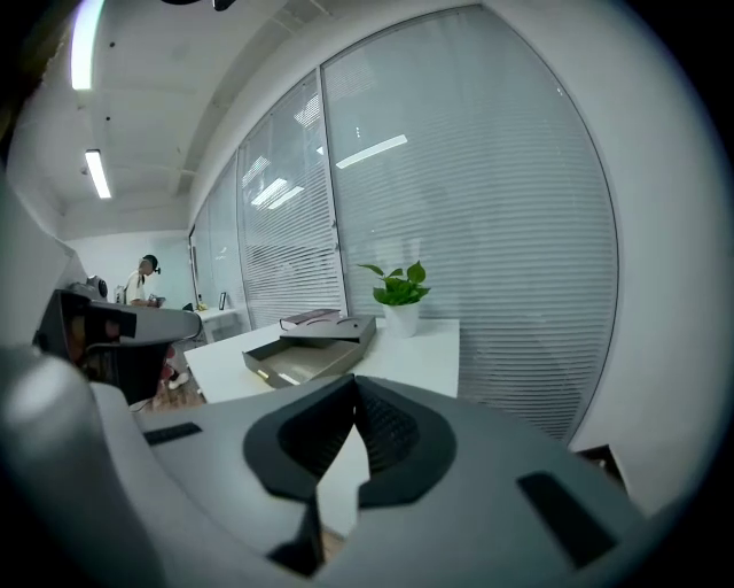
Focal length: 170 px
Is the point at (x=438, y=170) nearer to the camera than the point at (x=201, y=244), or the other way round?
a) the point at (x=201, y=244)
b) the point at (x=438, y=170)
b
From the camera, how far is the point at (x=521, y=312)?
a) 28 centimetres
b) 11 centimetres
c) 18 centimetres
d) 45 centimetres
d
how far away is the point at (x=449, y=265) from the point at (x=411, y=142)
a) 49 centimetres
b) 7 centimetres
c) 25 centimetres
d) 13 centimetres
a
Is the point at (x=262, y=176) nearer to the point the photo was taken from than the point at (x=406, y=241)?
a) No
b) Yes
a
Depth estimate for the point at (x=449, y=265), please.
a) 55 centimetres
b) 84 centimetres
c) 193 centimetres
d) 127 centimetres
a
